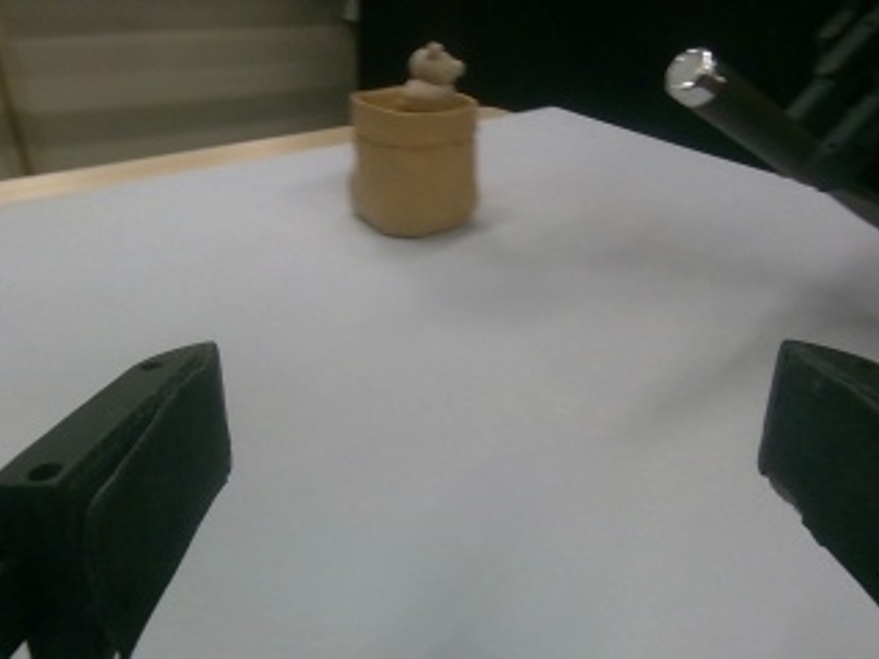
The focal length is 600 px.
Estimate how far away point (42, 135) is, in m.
1.292
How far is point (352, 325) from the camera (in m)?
0.290
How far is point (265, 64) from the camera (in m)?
1.533
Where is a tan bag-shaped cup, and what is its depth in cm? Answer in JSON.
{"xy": [413, 177], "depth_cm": 35.0}
